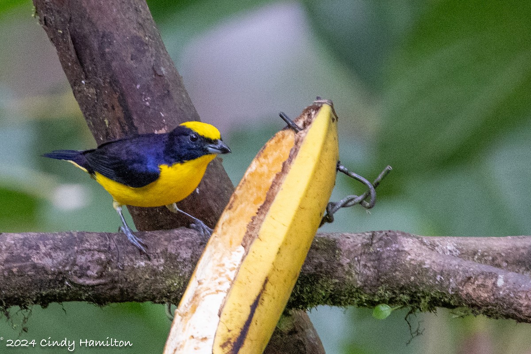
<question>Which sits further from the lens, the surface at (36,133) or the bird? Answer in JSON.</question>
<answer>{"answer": "surface at (36,133)"}</answer>
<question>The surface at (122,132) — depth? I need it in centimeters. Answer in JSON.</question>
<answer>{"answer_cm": 39.4}</answer>
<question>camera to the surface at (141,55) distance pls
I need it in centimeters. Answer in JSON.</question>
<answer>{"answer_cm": 38.7}</answer>
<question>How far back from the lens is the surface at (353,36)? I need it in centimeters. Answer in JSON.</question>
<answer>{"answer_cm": 43.6}</answer>
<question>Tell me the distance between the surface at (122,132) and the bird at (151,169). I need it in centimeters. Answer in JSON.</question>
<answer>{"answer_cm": 2.6}</answer>
